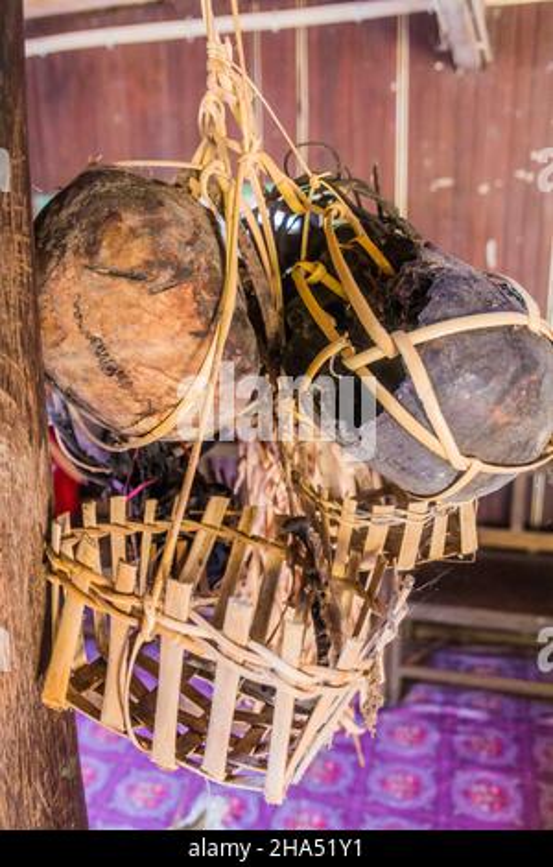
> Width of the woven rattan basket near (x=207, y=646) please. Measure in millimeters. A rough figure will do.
About 205 millimetres
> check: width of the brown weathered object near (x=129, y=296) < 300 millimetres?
Yes
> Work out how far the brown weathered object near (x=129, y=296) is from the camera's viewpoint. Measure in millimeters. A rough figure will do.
About 631 millimetres
